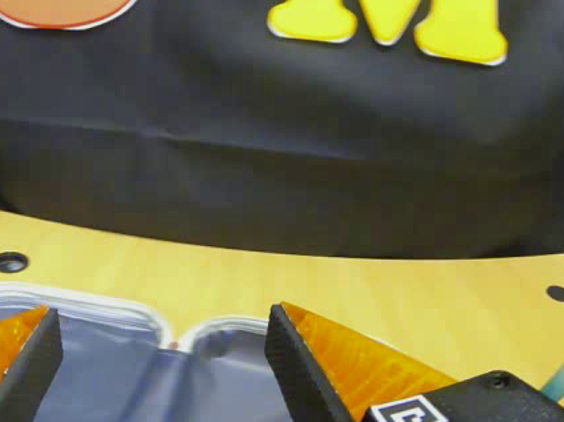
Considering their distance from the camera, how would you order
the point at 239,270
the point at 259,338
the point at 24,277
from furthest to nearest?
the point at 239,270, the point at 24,277, the point at 259,338

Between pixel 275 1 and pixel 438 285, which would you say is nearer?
pixel 275 1

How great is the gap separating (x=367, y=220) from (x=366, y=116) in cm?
17.3

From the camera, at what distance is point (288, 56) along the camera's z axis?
0.506 meters

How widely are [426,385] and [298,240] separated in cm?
52.6

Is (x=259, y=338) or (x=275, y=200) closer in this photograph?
(x=259, y=338)

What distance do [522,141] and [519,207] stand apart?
0.412ft

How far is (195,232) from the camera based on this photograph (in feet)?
1.987

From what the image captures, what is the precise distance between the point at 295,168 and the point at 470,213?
0.981 ft

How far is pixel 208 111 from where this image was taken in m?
0.530

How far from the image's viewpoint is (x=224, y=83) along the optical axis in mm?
516

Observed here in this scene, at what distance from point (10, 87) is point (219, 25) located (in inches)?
12.59

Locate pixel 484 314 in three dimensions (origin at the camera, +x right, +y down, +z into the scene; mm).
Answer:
(289, 174, 531)

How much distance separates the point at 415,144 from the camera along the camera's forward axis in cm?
56.5

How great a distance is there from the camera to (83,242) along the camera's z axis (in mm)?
539

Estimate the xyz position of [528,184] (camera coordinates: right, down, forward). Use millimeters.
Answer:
(411, -25, 614)

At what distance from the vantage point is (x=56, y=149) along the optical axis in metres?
0.532

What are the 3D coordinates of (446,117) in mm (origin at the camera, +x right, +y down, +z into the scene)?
(235, -134, 551)

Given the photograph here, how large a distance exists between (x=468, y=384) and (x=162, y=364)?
26.2 centimetres

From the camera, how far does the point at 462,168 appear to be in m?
0.587

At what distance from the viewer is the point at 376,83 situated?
1.727 feet

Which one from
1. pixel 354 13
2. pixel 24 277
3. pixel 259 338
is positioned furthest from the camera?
pixel 354 13
